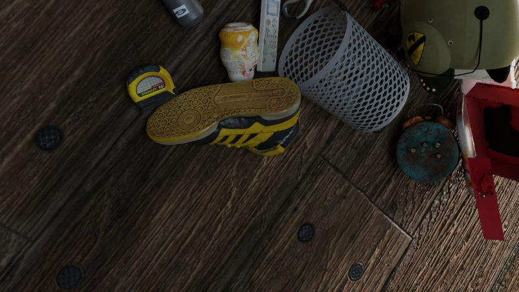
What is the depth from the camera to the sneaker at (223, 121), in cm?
94.4
